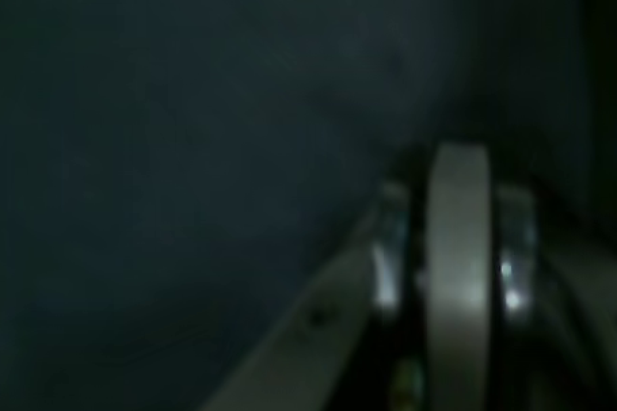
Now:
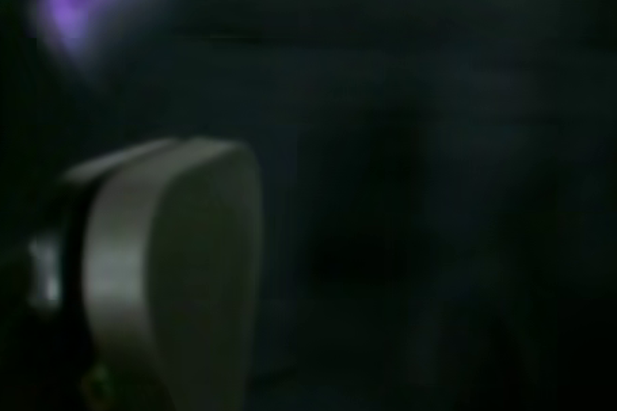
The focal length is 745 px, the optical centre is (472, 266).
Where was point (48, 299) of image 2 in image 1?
on the gripper
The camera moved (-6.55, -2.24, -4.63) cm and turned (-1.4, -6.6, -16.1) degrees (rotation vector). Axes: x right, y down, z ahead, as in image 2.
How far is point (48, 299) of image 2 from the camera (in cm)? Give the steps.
Same point in image 1: it moves with the camera, so can't triangulate
Estimated depth ≈ 7.3 cm
